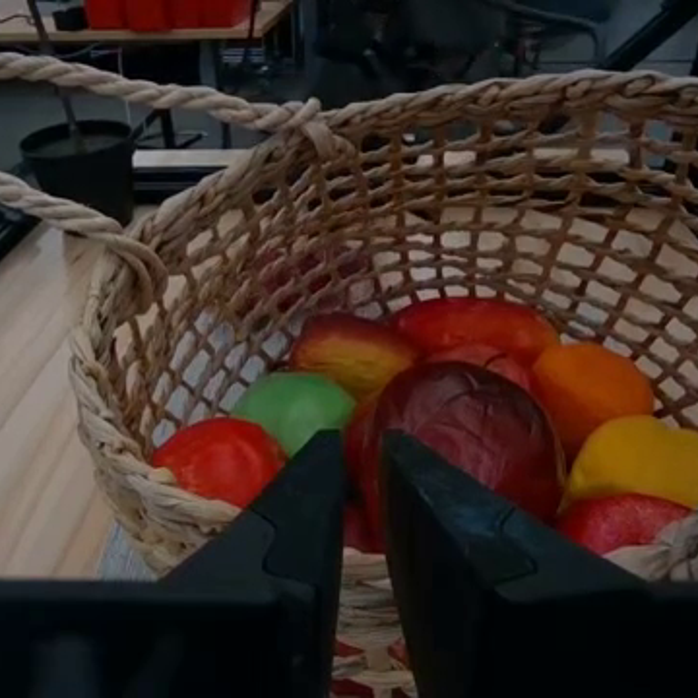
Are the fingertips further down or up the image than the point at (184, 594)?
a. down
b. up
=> b. up
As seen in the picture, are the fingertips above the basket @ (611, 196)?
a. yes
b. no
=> b. no
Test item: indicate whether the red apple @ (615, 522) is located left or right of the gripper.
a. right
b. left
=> a. right
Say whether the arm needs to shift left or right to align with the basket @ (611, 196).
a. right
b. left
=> a. right
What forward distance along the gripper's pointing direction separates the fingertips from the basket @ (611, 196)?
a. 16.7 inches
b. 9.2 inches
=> b. 9.2 inches
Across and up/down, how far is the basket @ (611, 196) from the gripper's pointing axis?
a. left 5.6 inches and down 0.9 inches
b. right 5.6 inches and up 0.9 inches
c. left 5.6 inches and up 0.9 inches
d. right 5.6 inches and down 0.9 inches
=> b. right 5.6 inches and up 0.9 inches
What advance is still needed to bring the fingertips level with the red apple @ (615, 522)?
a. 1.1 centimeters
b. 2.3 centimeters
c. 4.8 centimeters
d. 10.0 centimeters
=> d. 10.0 centimeters
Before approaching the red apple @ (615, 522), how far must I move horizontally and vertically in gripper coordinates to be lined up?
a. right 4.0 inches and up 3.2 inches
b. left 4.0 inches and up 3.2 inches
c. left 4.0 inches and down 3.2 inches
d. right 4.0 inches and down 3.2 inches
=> d. right 4.0 inches and down 3.2 inches
